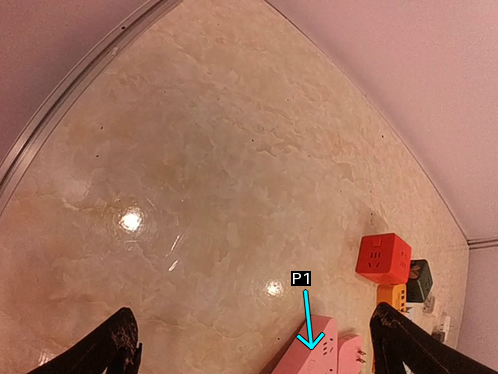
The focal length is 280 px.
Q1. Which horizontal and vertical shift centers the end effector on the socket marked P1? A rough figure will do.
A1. right: 65 millimetres, down: 178 millimetres

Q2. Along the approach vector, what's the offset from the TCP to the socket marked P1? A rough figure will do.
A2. 92 millimetres

